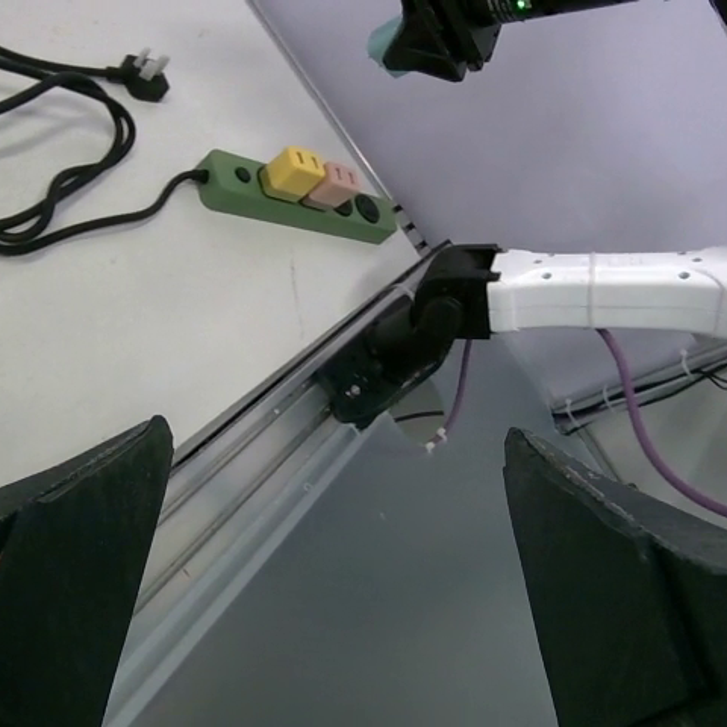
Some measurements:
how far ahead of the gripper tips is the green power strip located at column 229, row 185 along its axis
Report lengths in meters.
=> Approx. 0.366 meters
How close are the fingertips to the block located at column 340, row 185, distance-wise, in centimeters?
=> Approx. 44.8 centimeters
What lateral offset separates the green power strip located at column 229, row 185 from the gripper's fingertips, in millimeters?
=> Left: 112 millimeters
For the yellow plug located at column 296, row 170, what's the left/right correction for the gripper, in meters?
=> Left: 0.055 meters
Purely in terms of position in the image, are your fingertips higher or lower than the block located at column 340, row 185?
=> Lower
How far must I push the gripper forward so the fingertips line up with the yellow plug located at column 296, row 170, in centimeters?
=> Approx. 37.9 centimeters
